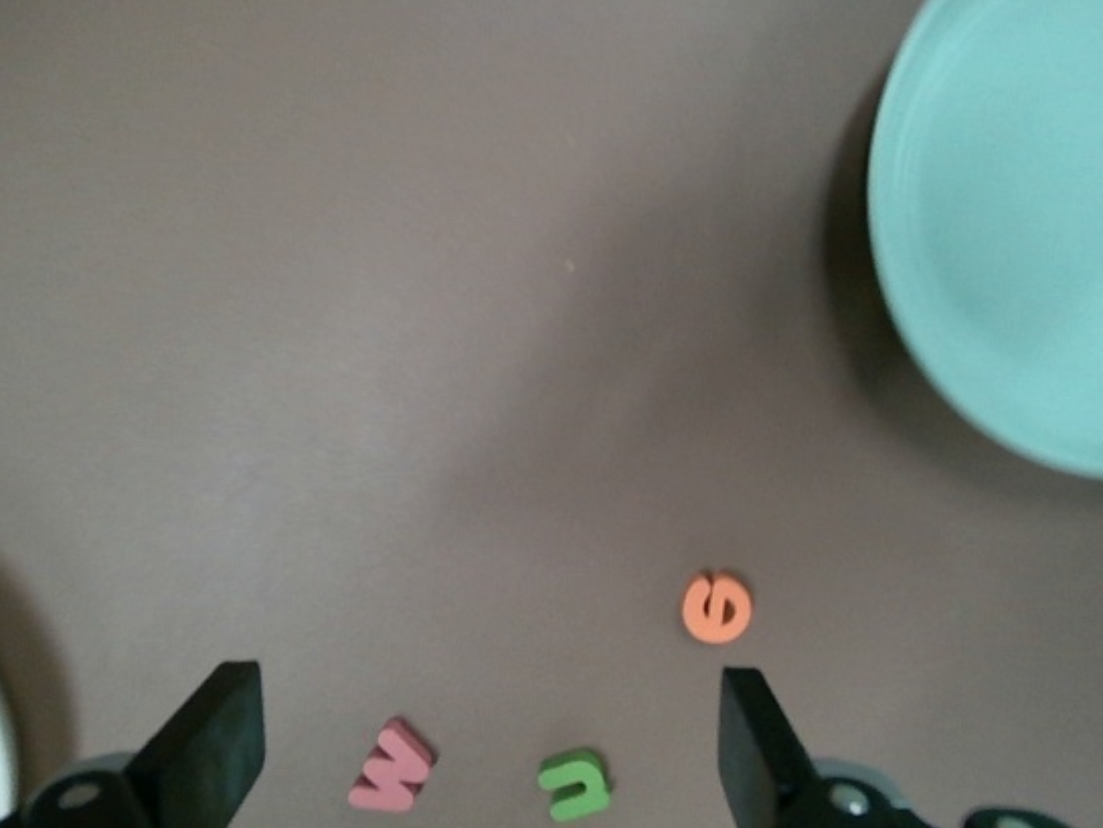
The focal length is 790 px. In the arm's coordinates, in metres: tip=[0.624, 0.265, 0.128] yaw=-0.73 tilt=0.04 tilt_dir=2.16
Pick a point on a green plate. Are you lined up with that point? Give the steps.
Green plate: pixel (1049, 215)
Where the gripper would land: (530, 518)
Offset right in the image ≈ 0.187 m
Offset up in the image ≈ 0.109 m
Image right, in the arm's axes = (cos(yaw), sin(yaw)) = (cos(-0.73), sin(-0.73)) = (0.745, -0.667)
Image up, in the arm's axes = (-sin(yaw), cos(yaw)) = (0.667, 0.745)
Move = offset right * image right + offset up * image up = 0.187 * (0.745, -0.667) + 0.109 * (0.667, 0.745) = (0.212, -0.044) m
New position = tip + move = (0.624, 0.265) + (0.212, -0.044) = (0.836, 0.221) m
Length of the move = sqrt(0.212^2 + (-0.044)^2) = 0.217 m
Lined up (within 0.02 m)? 0.217 >= 0.02, so no
